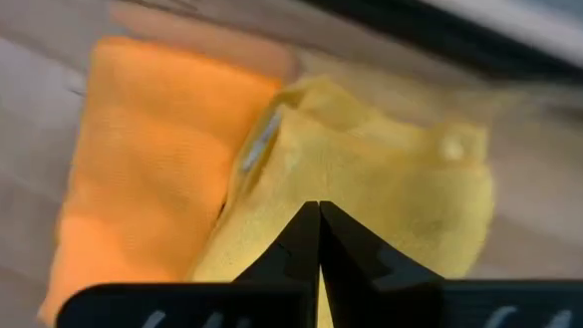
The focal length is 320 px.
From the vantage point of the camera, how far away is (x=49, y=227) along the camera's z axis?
22.4cm

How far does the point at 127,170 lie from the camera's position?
0.175 metres

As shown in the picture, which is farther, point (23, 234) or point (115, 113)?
point (23, 234)

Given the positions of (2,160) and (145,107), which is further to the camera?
(2,160)

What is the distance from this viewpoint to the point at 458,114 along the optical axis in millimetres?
186

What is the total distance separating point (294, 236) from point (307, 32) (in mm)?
150

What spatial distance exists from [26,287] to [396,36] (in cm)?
30.3

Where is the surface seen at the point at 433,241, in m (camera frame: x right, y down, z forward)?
(0.067, 0.037, 0.154)

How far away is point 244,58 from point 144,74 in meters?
0.059

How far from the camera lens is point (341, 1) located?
18.8 cm

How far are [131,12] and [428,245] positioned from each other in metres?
0.222

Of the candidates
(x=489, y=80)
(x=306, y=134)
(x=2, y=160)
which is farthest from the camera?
(x=2, y=160)

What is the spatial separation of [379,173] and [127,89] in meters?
0.140

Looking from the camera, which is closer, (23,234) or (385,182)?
(385,182)

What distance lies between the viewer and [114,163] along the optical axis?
175 mm

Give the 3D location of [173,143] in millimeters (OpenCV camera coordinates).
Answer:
(-64, -11, 174)

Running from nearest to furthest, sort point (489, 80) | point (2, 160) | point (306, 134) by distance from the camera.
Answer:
point (306, 134) < point (489, 80) < point (2, 160)

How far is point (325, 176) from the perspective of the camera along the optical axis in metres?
0.159

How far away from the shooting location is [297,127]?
0.515 feet

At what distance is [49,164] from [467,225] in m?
0.261

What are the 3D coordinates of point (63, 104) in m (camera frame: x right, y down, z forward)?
(-0.154, -0.040, 0.214)

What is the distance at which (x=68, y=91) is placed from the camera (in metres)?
0.213

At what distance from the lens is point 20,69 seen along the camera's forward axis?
8.48 inches
